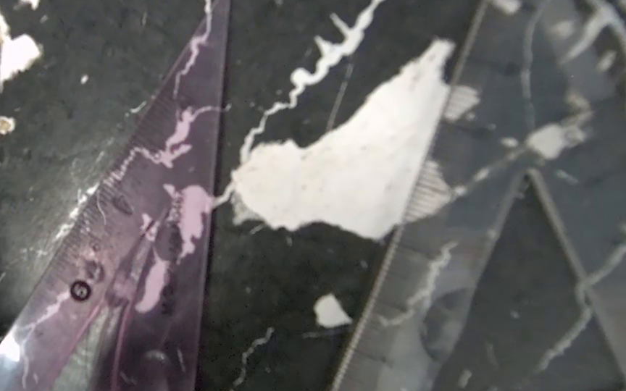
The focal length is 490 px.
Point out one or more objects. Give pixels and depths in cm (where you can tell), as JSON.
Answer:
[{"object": "clear set square", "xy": [559, 268]}, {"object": "purple-tinted triangular set square", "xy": [167, 193], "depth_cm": 9.0}]

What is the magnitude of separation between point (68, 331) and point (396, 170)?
0.070 m

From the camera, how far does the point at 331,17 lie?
8.6cm

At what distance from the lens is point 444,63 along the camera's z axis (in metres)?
0.091

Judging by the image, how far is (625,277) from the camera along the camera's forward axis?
10.2 centimetres

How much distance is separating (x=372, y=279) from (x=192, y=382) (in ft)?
0.130

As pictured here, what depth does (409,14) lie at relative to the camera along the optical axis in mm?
88

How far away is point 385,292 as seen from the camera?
98 millimetres

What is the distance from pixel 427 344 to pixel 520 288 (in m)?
0.017

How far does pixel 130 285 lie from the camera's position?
9.3 centimetres

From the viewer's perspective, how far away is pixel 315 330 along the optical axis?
3.89 inches

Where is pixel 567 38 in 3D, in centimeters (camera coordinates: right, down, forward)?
(3.7, -2.4, 9.2)

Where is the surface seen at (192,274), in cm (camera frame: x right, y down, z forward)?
(-2.3, 1.4, 9.4)

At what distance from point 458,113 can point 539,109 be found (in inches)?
0.46

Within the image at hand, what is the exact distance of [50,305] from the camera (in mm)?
92
